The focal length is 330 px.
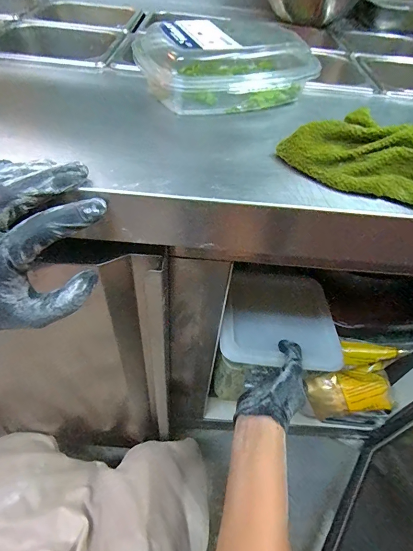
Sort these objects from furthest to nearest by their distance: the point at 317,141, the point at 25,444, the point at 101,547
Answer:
the point at 25,444, the point at 101,547, the point at 317,141

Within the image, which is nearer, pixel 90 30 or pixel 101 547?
pixel 101 547

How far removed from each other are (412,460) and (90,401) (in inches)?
24.40

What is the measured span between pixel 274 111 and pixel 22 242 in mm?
297

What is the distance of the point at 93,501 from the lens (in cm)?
58.1

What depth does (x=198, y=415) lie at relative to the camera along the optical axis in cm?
68.4

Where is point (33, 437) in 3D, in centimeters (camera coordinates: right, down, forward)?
(-33.5, 31.3, 64.0)

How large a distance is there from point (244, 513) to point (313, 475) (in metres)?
0.601

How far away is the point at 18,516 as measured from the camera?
19.86 inches

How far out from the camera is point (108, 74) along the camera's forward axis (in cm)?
40.9

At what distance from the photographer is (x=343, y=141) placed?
0.264 meters

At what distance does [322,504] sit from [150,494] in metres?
0.494

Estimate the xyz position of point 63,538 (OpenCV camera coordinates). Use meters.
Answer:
(-0.218, 0.400, 0.501)

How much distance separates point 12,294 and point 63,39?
0.479 m

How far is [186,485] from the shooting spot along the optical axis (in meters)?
0.570

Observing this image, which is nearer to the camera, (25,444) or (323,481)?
(25,444)

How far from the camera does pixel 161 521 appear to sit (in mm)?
496

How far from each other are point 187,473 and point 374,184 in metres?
0.568

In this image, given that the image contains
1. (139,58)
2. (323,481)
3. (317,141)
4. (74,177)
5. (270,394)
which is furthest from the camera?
(323,481)

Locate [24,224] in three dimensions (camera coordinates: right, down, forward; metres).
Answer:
(-0.125, -0.035, 0.226)

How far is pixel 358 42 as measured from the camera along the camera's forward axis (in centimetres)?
64.3

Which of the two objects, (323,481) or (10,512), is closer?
(10,512)

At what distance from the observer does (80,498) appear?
0.600 metres
